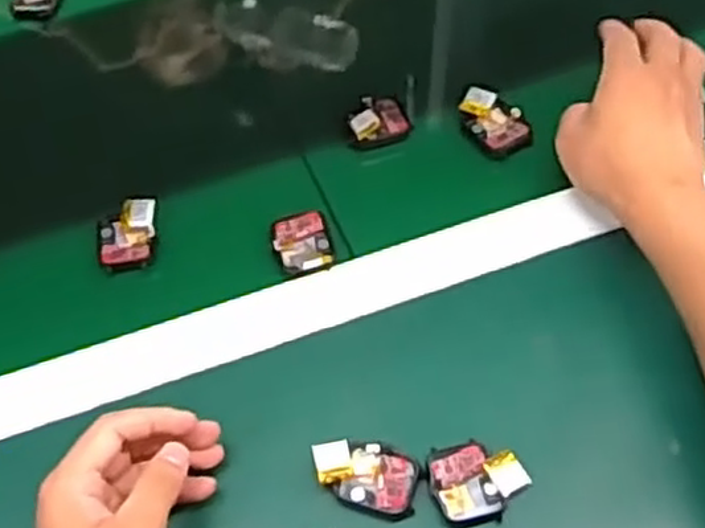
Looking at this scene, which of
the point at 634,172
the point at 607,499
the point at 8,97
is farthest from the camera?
the point at 8,97

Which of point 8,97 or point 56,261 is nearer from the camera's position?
point 56,261

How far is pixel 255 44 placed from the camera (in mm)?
1200

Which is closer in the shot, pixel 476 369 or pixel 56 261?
pixel 476 369

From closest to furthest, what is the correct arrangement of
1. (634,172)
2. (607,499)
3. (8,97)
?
1. (607,499)
2. (634,172)
3. (8,97)

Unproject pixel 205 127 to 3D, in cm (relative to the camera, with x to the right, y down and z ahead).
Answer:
(-22.9, -20.8, 142.2)

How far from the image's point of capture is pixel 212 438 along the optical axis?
0.472 meters

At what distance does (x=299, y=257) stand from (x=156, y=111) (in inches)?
35.97

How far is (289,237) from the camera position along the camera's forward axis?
22.74 inches

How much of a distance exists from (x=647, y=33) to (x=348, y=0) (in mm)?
732

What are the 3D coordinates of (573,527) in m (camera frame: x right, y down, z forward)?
(0.116, 0.139, 0.466)

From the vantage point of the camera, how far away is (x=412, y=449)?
0.491 meters

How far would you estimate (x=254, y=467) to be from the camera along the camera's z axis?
48.9 centimetres

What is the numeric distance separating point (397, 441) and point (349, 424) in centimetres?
2.8

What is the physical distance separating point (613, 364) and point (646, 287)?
0.052 meters

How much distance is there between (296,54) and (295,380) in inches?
31.04

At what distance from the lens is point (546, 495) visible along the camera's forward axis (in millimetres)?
474

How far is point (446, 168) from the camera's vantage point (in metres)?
0.624

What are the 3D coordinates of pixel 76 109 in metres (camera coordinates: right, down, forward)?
(-0.392, -0.216, 1.292)

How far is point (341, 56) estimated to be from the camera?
1.212m

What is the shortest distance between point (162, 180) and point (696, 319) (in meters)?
1.086

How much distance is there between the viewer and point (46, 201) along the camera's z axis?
4.155 feet
